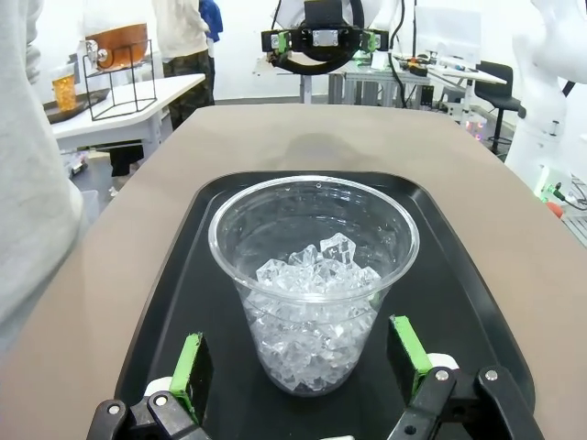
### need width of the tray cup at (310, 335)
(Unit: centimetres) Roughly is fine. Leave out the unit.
9

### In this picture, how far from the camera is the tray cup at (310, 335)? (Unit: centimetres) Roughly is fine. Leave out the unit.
14

